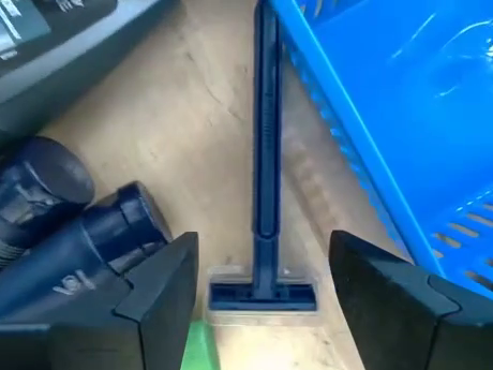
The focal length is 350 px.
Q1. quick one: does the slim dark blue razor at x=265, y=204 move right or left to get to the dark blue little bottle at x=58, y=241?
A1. left

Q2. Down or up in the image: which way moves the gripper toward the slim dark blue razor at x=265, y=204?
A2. up

